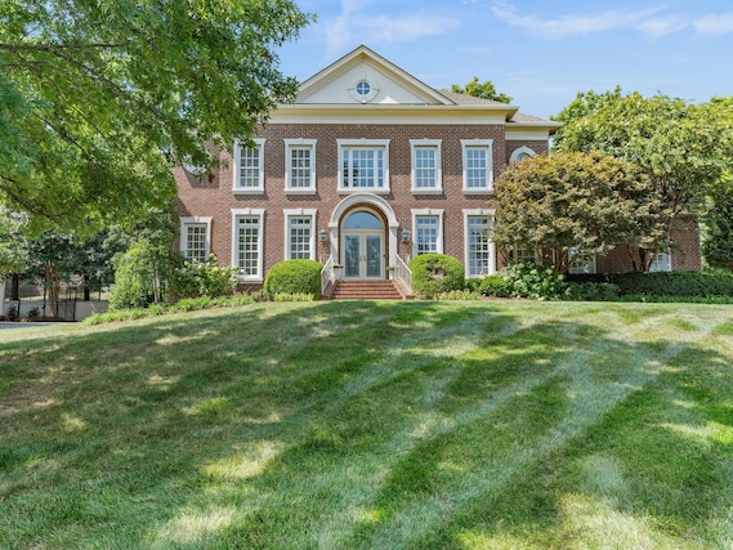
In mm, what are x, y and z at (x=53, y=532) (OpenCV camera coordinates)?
(-1814, 1493, 2765)

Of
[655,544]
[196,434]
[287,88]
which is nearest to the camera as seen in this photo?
[655,544]

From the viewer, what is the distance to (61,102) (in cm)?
717

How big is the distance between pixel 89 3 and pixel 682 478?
7.18m

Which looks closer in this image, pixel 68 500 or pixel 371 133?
pixel 68 500

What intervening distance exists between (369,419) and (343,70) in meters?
16.8

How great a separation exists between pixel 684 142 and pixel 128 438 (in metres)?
18.3

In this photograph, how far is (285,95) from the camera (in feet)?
26.0

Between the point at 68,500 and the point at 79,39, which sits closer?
the point at 68,500

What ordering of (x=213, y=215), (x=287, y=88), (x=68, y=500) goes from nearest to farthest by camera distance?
(x=68, y=500), (x=287, y=88), (x=213, y=215)

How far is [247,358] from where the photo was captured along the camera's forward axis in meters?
7.03

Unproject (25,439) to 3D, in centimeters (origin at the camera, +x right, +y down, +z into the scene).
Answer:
(-306, 148, 428)

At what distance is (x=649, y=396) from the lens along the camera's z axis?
16.9 ft

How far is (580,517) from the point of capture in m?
2.90

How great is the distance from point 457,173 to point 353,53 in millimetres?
6057

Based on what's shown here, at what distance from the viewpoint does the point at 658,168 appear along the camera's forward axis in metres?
16.3

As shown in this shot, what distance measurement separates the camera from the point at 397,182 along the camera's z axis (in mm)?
18493

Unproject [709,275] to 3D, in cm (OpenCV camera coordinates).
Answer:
(1248, 0, 1756)

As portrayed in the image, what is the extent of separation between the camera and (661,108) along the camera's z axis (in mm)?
17042

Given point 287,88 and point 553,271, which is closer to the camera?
point 287,88

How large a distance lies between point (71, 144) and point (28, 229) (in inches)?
75.1

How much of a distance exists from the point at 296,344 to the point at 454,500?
16.2ft

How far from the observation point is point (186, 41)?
5435 mm
